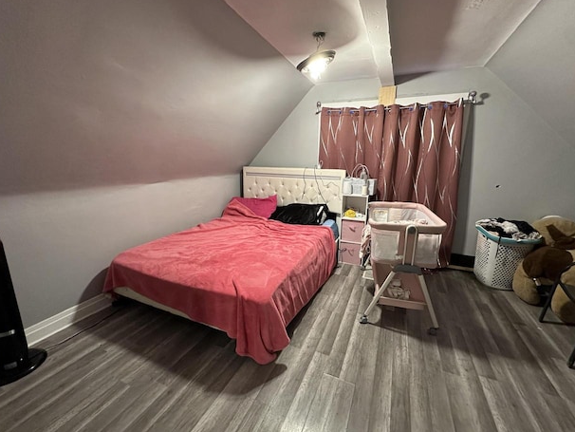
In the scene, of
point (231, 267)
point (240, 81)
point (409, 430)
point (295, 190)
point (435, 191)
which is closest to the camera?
point (409, 430)

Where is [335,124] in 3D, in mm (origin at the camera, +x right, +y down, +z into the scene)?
(667, -1266, 3350)

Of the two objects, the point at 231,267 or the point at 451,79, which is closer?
the point at 231,267

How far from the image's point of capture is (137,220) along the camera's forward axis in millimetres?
2536

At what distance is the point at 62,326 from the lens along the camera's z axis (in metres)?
2.04

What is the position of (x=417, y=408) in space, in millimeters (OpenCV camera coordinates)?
(732, 1086, 1358)

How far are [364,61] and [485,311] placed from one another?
276 cm

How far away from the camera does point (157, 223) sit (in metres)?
2.76

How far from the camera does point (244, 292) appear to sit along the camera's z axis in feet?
5.25

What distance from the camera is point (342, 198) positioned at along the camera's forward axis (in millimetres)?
3217

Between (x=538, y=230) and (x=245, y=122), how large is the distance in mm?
3516

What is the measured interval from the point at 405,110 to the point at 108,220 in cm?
347

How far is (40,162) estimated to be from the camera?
1702 mm

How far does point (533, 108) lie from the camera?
2.54 meters

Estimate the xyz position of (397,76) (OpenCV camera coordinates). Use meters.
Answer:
(1.38, -1.75, 3.01)

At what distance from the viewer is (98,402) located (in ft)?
4.71

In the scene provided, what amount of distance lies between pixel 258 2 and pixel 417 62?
1.89m

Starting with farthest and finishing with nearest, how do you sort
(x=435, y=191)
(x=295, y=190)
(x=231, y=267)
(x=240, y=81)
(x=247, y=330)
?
1. (x=295, y=190)
2. (x=435, y=191)
3. (x=240, y=81)
4. (x=231, y=267)
5. (x=247, y=330)

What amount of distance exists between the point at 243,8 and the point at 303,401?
2.56 metres

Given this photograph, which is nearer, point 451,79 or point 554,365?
point 554,365

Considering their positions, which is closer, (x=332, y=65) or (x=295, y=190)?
(x=332, y=65)

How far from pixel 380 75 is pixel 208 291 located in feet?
9.17

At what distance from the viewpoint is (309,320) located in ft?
6.98
